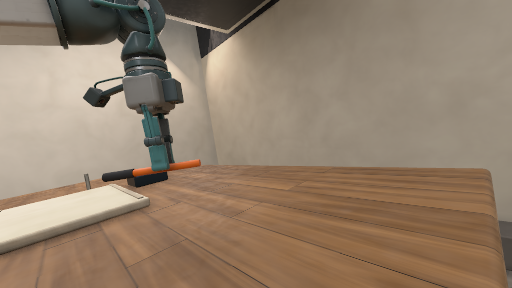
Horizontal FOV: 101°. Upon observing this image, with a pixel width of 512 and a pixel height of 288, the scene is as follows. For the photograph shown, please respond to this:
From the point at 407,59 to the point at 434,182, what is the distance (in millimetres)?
1394

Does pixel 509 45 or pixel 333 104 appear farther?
pixel 333 104

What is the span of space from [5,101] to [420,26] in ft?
11.48

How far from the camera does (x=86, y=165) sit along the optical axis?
2.35 meters

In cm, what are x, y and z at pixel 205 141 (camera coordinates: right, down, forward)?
(-80.8, -4.0, 336.8)

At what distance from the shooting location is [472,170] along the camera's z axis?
46.4 centimetres

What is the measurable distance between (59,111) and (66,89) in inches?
9.92

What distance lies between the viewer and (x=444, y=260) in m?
0.21

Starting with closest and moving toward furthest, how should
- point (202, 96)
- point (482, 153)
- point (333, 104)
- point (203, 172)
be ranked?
point (203, 172) < point (482, 153) < point (333, 104) < point (202, 96)

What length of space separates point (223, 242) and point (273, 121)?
2.15 m

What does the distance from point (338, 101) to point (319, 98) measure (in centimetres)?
18.7

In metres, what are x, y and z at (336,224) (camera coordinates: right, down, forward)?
(0.122, 0.122, 0.319)

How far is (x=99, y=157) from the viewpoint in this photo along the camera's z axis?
242.9 centimetres

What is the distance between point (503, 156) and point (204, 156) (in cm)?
309.1

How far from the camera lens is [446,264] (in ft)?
0.68

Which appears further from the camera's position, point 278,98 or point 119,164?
point 119,164

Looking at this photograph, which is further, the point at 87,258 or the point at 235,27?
the point at 235,27

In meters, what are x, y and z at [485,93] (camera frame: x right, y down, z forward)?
(1.325, -0.292, 1.215)

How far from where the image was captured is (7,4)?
0.23 metres

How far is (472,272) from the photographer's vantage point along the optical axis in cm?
19.2

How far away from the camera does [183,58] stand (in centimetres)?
320.7

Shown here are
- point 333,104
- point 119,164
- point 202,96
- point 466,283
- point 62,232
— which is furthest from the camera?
point 202,96

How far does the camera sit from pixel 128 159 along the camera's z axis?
2625 millimetres
